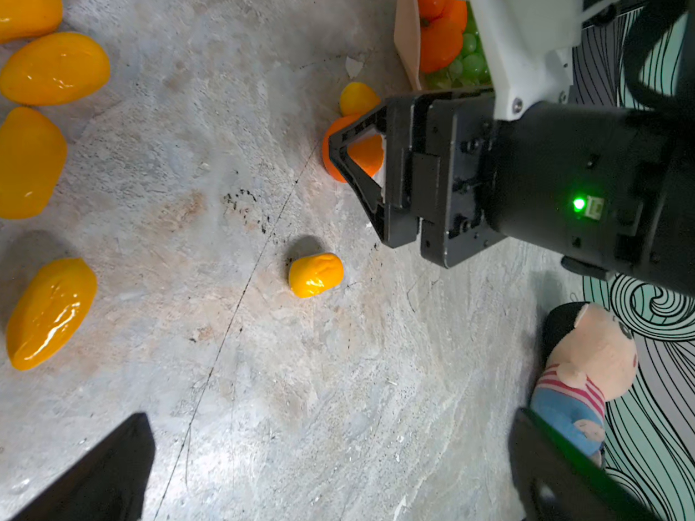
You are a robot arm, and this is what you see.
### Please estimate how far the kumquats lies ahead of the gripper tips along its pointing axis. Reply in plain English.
The forward distance from the fingertips along the approach axis to the kumquats is 88 mm.

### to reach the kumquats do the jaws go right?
No

